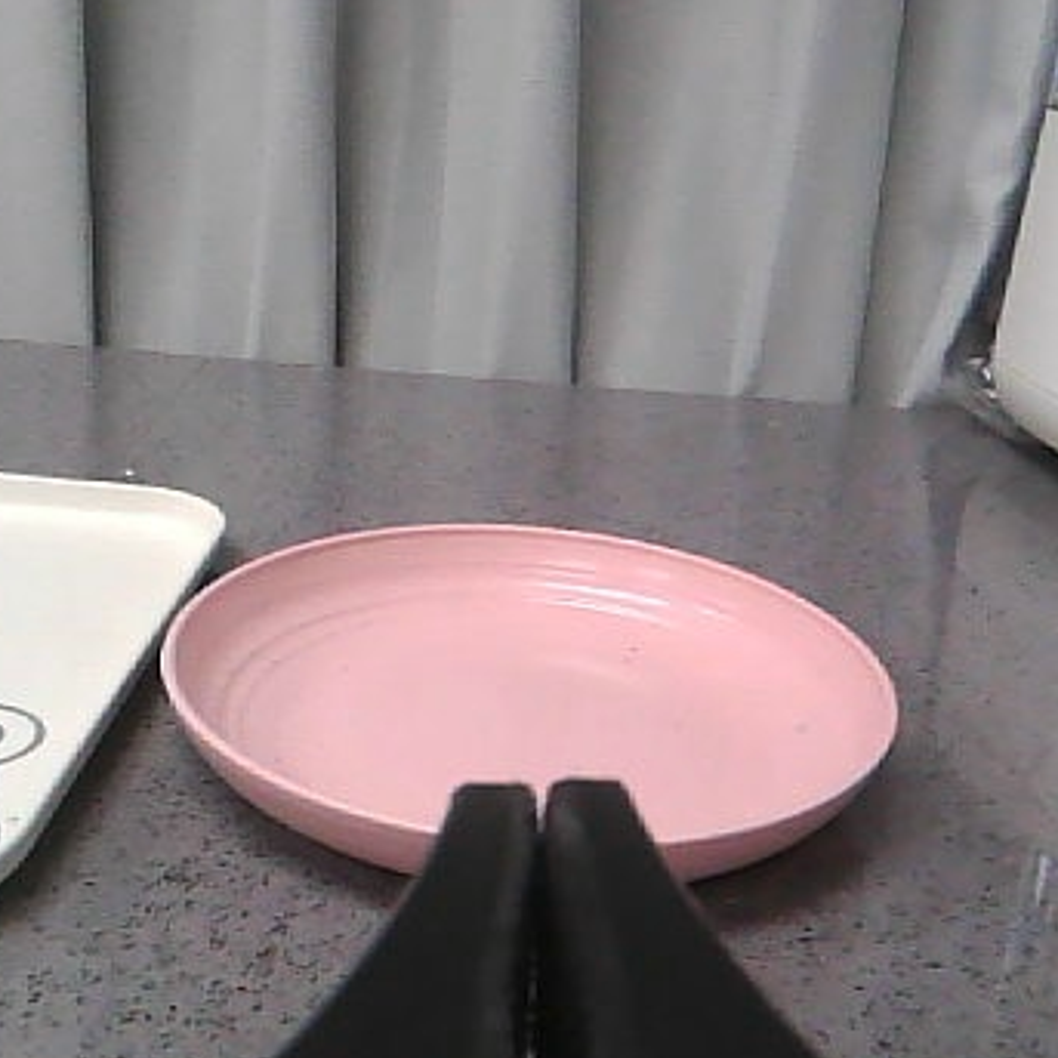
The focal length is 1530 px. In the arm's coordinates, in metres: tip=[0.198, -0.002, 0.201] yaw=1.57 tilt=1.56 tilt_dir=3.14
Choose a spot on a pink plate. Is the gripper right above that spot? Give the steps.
Pink plate: at (532, 689)
Going straight down, the gripper lands: below the picture
Gap right in the picture ≈ 0.012 m
Gap up in the picture ≈ 0.294 m
Picture right, in the arm's axes = (cos(yaw), sin(yaw)) = (cos(1.57), sin(1.57)) = (0.001, 1.000)
Picture up, in the arm's axes = (-sin(yaw), cos(yaw)) = (-1.000, 0.001)
Move = gap right * picture right + gap up * picture up = 0.012 * (0.001, 1.000) + 0.294 * (-1.000, 0.001) = (-0.294, 0.012) m
Target = tip + move = (0.198, -0.002) + (-0.294, 0.012) = (-0.096, 0.010) m
Length of the move = sqrt((-0.294)^2 + 0.012^2) = 0.294 m
Lined up (within 0.02 m)? 0.294 >= 0.02, so no
